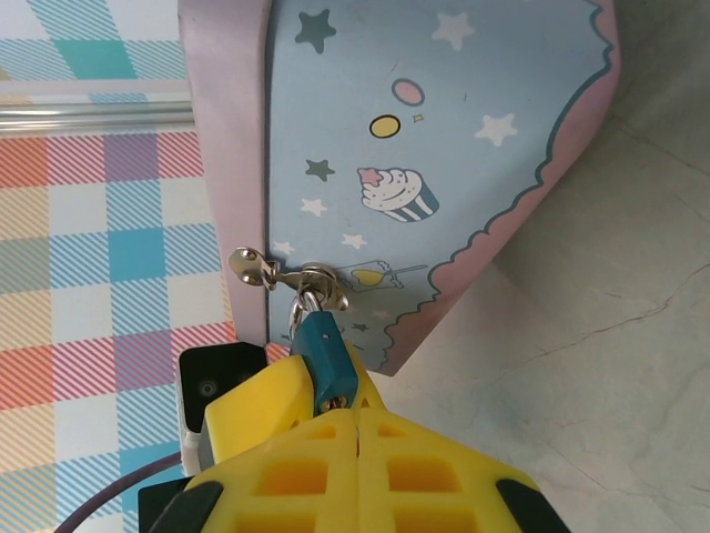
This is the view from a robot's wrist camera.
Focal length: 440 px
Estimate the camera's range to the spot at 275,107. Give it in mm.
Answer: 88 mm
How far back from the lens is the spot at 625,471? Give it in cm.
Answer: 14.4 cm
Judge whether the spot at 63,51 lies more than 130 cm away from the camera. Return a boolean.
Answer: false
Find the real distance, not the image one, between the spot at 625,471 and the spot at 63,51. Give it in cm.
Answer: 77.3 cm
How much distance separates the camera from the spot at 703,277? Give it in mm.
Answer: 113 mm
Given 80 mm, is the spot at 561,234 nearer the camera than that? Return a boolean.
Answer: false
